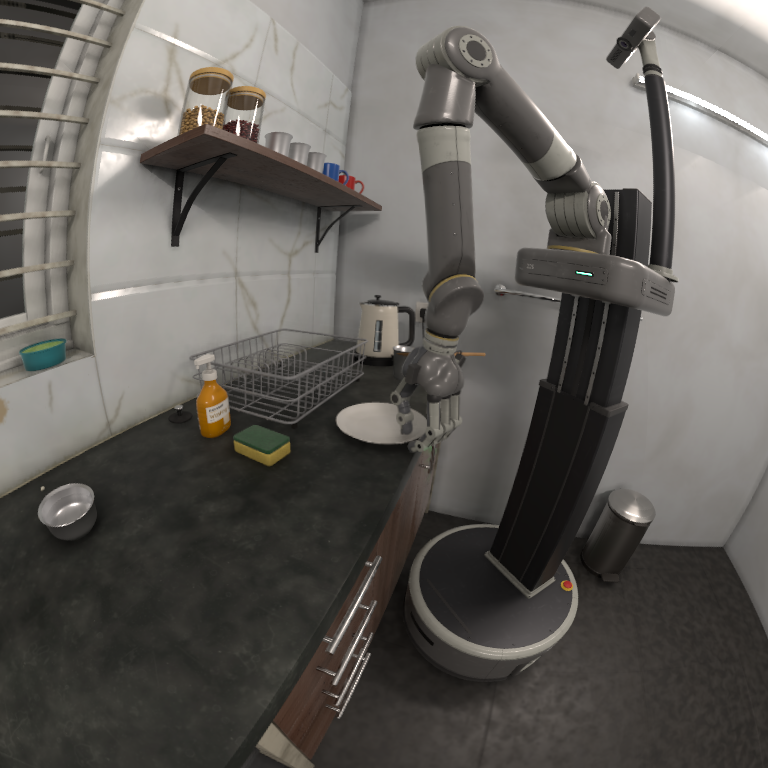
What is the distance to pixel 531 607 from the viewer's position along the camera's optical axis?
818 mm

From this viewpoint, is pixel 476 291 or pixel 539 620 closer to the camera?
pixel 476 291

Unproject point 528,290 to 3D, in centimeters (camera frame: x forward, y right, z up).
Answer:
(120.7, 56.9, 36.8)

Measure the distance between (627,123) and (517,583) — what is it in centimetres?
181.7

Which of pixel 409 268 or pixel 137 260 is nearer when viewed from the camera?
pixel 137 260

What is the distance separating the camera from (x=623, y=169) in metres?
0.909

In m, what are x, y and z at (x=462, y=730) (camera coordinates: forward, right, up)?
(0.601, 0.234, -1.035)

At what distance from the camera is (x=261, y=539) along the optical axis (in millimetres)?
393

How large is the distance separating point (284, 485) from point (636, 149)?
1.665 meters

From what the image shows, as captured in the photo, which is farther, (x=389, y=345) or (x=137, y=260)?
(x=389, y=345)

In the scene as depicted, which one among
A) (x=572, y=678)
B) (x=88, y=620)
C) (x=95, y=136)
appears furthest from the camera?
(x=572, y=678)

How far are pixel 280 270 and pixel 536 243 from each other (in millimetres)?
961

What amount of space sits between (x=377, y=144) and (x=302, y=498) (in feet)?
4.629

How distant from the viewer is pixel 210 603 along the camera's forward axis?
282mm

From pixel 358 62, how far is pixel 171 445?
5.739ft

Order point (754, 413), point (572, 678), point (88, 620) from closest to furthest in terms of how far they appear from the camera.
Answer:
point (88, 620), point (572, 678), point (754, 413)

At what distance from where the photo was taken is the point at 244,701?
18.5cm

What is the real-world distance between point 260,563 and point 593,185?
2.757 feet

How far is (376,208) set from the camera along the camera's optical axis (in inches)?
46.38

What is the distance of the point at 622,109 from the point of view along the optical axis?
805 mm

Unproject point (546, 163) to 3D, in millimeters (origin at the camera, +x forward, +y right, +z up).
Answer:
(447, 280, 381)

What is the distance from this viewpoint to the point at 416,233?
128.1cm

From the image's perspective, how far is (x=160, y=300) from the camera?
63.5cm
